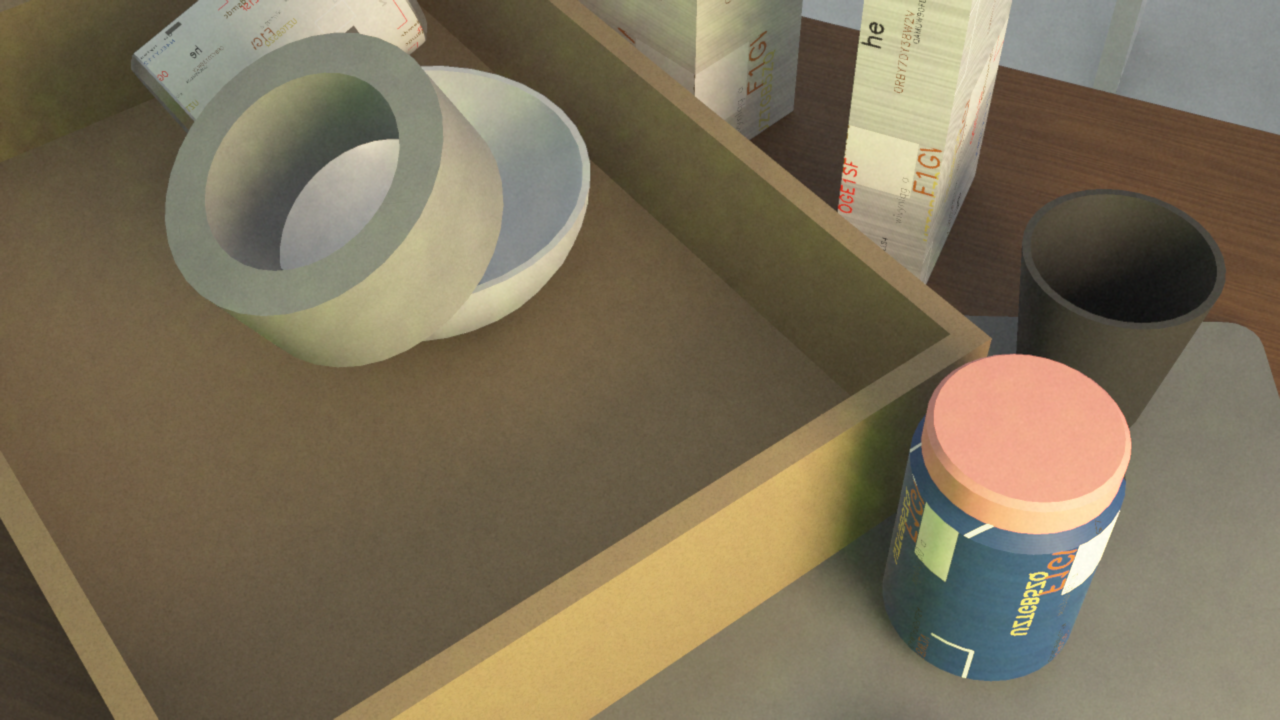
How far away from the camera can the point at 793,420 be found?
0.58 metres

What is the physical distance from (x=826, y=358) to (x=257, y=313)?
223 mm

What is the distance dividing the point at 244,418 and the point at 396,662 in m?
0.13

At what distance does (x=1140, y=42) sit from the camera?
7.028 ft

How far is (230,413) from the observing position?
585mm

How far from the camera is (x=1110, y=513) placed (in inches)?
17.79

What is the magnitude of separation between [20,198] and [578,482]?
0.986 feet

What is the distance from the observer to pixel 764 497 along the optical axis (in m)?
0.48

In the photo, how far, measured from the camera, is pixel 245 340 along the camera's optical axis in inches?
24.03

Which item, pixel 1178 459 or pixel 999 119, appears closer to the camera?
pixel 1178 459

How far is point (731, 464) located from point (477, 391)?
0.11 meters

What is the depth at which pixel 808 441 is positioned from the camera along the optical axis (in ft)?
1.58

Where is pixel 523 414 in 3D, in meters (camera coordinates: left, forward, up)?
(0.046, 0.583, -0.021)

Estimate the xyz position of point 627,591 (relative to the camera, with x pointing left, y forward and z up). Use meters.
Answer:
(0.004, 0.460, -0.071)

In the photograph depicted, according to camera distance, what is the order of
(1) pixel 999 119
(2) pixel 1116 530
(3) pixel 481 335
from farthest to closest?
(1) pixel 999 119, (3) pixel 481 335, (2) pixel 1116 530

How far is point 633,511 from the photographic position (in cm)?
55.2

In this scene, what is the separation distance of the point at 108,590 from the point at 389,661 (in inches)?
4.24

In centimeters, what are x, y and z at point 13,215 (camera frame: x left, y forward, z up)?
(27.8, 66.1, 6.4)

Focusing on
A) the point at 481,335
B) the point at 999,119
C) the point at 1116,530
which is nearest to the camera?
the point at 1116,530

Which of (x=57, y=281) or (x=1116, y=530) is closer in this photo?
(x=1116, y=530)

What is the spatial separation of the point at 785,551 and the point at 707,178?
165mm

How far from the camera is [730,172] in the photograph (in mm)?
584

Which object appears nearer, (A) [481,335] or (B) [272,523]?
(B) [272,523]
